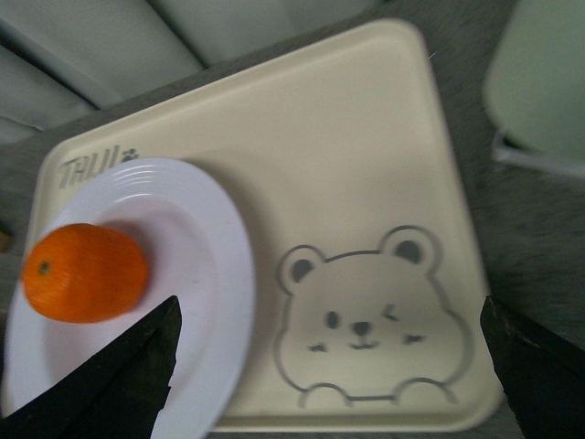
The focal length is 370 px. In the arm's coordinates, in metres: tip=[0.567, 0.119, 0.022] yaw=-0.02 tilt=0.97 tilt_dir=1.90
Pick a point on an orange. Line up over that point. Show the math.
Orange: at (86, 272)
Where the gripper would land: (404, 335)
Offset right in the image ≈ -0.183 m
Offset up in the image ≈ 0.037 m
Image right, in the arm's axes = (cos(yaw), sin(yaw)) = (cos(-0.02), sin(-0.02)) = (1.000, -0.020)
Image up, in the arm's axes = (-sin(yaw), cos(yaw)) = (0.020, 1.000)
Move = offset right · image right + offset up · image up = -0.183 · (1.000, -0.020) + 0.037 · (0.020, 1.000) = (-0.182, 0.041) m
New position = tip + move = (0.567, 0.119) + (-0.182, 0.041) = (0.385, 0.160) m
Distance to move = √((-0.182)² + 0.041²) = 0.187 m
Already lined up (within 0.02 m)? 0.187 ≥ 0.02, so no
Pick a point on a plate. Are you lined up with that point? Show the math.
Plate: at (186, 224)
Where the gripper would land: (404, 335)
Offset right in the image ≈ -0.154 m
Offset up in the image ≈ 0.085 m
Image right, in the arm's axes = (cos(yaw), sin(yaw)) = (cos(-0.02), sin(-0.02)) = (1.000, -0.020)
Image up, in the arm's axes = (-sin(yaw), cos(yaw)) = (0.020, 1.000)
Move = offset right · image right + offset up · image up = -0.154 · (1.000, -0.020) + 0.085 · (0.020, 1.000) = (-0.152, 0.088) m
New position = tip + move = (0.567, 0.119) + (-0.152, 0.088) = (0.415, 0.207) m
Distance to move = √((-0.152)² + 0.088²) = 0.176 m
Lined up (within 0.02 m)? 0.176 ≥ 0.02, so no
